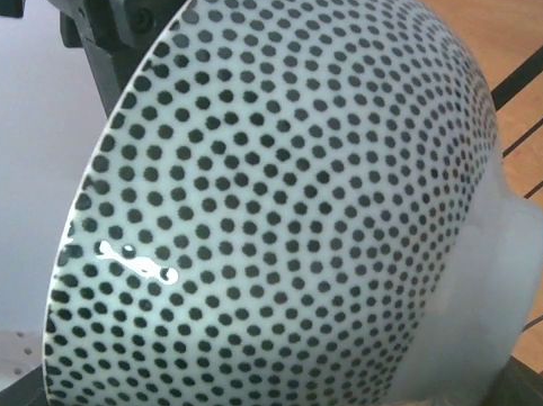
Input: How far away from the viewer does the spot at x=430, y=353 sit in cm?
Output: Approximately 7.6 cm.
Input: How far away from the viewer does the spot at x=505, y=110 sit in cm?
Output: Approximately 40.4 cm.
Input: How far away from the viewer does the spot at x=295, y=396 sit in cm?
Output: Approximately 6.4 cm.
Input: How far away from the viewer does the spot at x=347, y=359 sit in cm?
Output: Approximately 6.5 cm.
